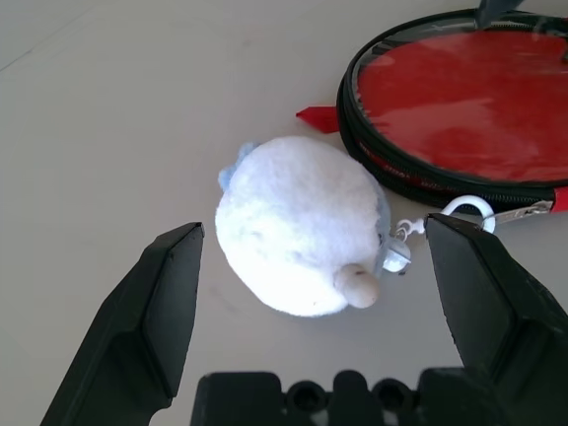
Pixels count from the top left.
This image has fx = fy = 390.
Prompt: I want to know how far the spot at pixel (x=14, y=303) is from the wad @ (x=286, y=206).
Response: A straight line from the spot at pixel (x=14, y=303) to the wad @ (x=286, y=206) would be 7.1 inches long.

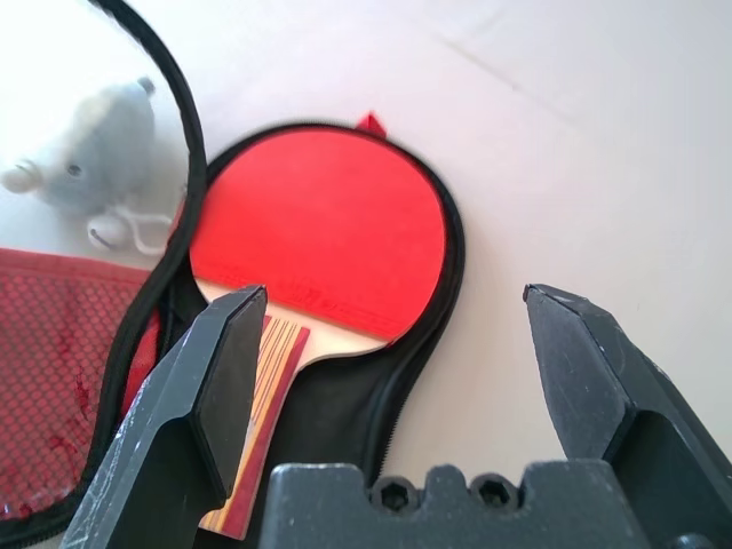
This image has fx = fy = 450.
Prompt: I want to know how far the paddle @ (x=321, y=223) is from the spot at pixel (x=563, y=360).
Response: A straight line from the paddle @ (x=321, y=223) to the spot at pixel (x=563, y=360) would be 7.5 inches long.

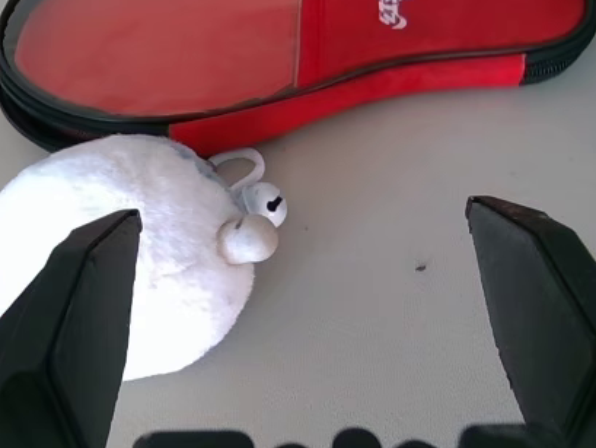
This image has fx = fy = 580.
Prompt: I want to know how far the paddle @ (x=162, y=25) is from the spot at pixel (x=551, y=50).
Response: A straight line from the paddle @ (x=162, y=25) to the spot at pixel (x=551, y=50) would be 7.5 inches long.

